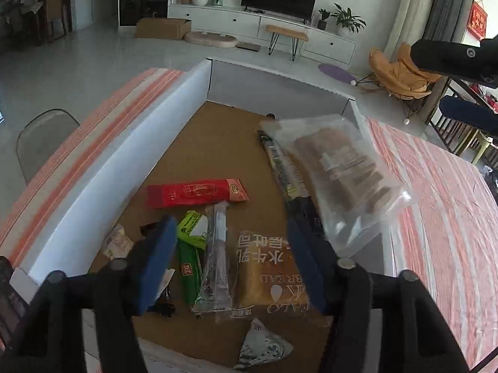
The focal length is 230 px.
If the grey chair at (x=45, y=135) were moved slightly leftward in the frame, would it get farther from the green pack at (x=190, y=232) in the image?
Yes.
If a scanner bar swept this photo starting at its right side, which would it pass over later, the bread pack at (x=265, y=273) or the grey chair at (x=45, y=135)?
The grey chair.
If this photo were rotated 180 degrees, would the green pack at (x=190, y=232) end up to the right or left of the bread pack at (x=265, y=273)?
Right.
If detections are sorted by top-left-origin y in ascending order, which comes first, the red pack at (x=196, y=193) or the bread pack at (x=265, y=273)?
The red pack.
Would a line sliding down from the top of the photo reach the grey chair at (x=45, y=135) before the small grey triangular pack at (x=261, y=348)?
Yes.
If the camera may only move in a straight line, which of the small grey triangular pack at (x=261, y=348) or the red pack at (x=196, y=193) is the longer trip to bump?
The red pack.
